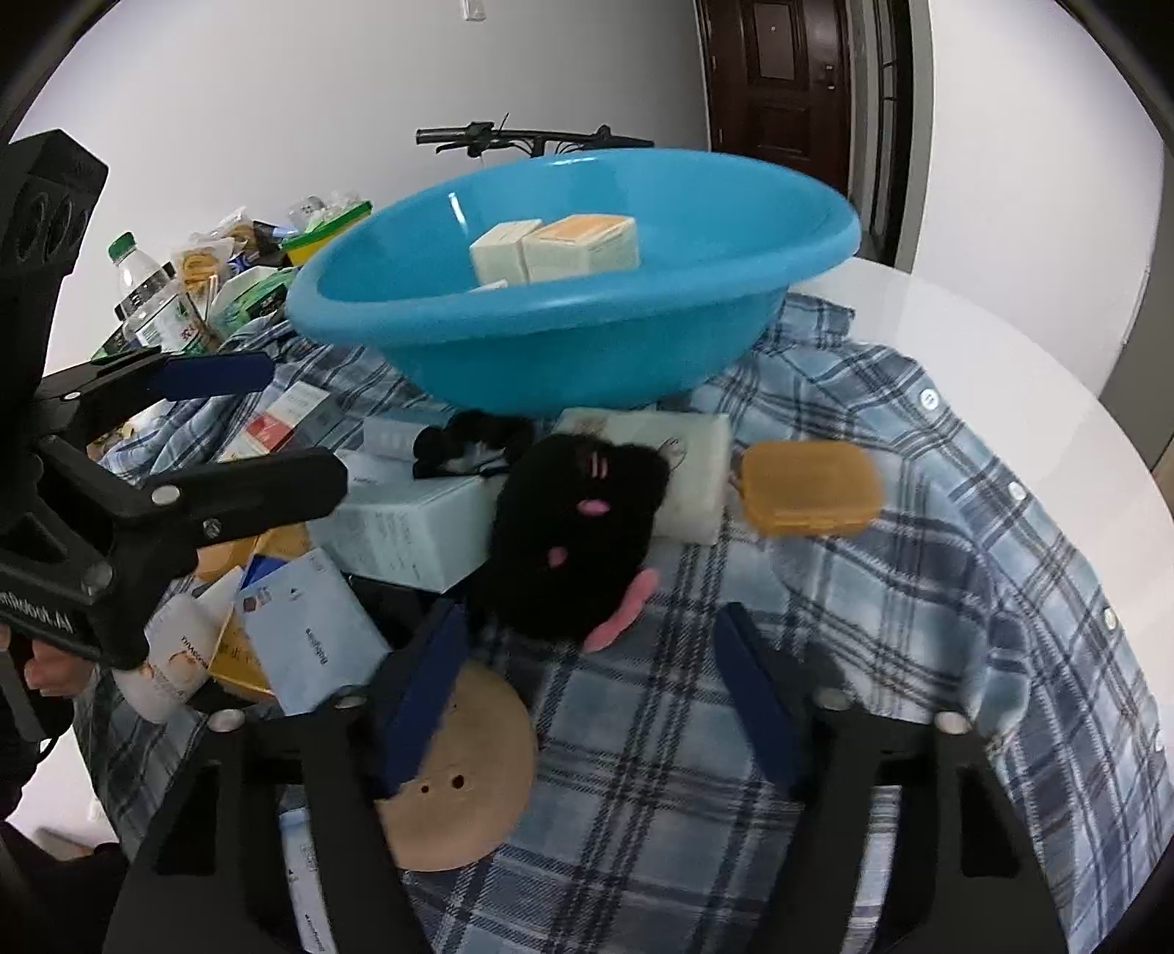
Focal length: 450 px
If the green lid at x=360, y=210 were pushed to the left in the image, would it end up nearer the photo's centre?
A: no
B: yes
A

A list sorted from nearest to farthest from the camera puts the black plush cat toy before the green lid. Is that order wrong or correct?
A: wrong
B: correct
B

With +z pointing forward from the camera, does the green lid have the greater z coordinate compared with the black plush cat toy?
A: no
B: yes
B

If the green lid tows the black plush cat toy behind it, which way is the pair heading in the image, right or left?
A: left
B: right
A

